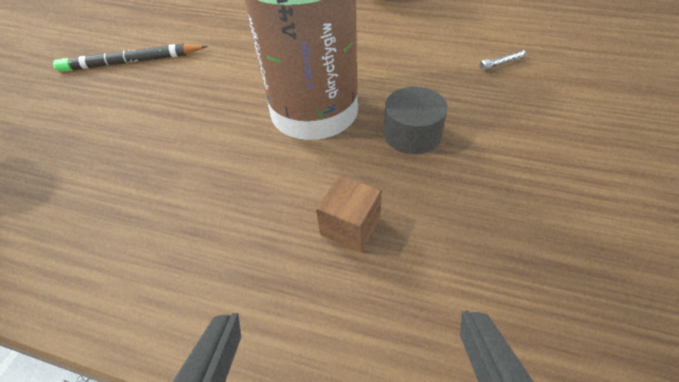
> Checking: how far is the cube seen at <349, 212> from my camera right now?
184 mm.
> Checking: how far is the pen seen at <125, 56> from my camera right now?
309 mm.
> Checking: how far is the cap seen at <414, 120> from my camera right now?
224 mm.
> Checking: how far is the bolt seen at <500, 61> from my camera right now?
284 mm.
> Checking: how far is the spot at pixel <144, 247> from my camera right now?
205 mm.
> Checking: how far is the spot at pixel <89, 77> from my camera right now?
305 mm.
